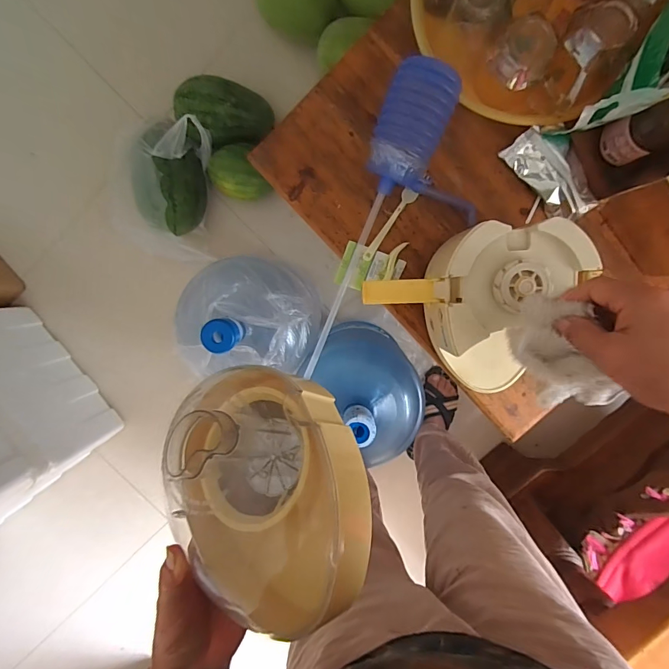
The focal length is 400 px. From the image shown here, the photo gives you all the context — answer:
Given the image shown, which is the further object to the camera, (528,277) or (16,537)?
(16,537)

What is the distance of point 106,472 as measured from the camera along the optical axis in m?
1.175

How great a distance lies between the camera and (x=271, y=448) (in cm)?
39.9

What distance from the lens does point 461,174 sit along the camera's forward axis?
549 millimetres

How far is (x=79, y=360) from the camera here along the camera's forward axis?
1.139m

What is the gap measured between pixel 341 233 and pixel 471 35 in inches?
12.02

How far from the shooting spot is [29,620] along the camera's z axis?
4.198 ft

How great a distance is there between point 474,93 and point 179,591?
64.8cm

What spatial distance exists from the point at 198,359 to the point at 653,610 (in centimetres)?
80.8

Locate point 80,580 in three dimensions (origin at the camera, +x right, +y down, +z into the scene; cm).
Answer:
(-79.3, 76.6, 124.6)

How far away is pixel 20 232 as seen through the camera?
114.7 centimetres

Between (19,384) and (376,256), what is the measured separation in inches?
36.46

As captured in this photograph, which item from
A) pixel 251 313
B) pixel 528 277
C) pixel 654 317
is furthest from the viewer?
pixel 251 313

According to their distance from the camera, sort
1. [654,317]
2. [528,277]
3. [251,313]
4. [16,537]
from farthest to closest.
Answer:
1. [16,537]
2. [251,313]
3. [528,277]
4. [654,317]

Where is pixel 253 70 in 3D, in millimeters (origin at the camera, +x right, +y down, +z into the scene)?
(-226, -741, 1104)

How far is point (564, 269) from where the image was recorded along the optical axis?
0.420m

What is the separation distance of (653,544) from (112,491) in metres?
1.347

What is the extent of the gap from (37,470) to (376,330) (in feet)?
2.639

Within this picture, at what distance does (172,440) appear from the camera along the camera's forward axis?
0.360m

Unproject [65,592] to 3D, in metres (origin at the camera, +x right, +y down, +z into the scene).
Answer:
(-0.837, 0.803, 1.247)

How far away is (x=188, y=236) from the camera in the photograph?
103.6 cm

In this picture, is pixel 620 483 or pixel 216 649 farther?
pixel 620 483

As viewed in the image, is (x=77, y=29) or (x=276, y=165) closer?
(x=276, y=165)
